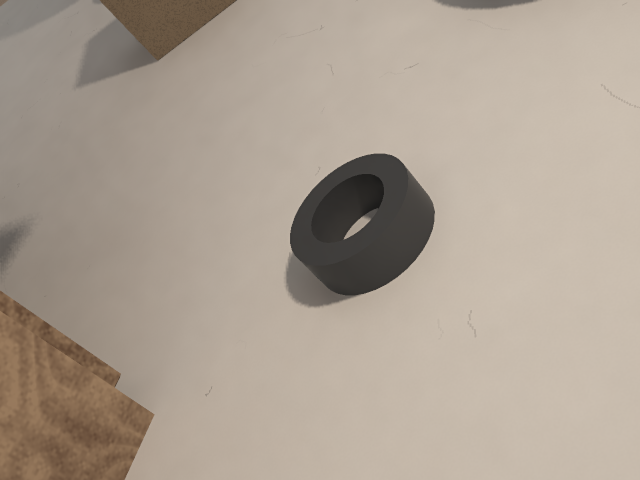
How far back from the lens is the surface at (355, 218)? Give it in centimetres. Number only.
31.2
Which one is closer to the lens, the surface at (304, 459) or the surface at (233, 206), in this image?
surface at (304, 459)
Would the surface at (77, 446) be more than 20 cm from the camera in this shot?
yes
